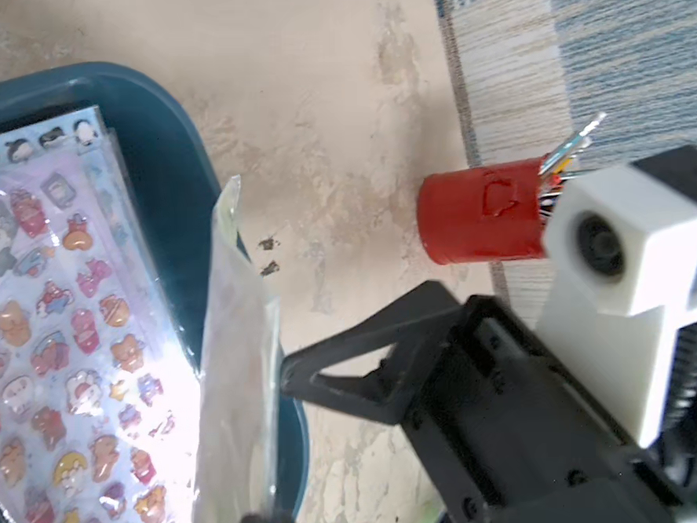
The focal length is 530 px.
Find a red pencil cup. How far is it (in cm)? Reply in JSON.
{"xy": [479, 206], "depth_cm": 48.9}
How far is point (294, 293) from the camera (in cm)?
38.8
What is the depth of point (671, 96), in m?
0.53
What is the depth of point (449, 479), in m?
0.22
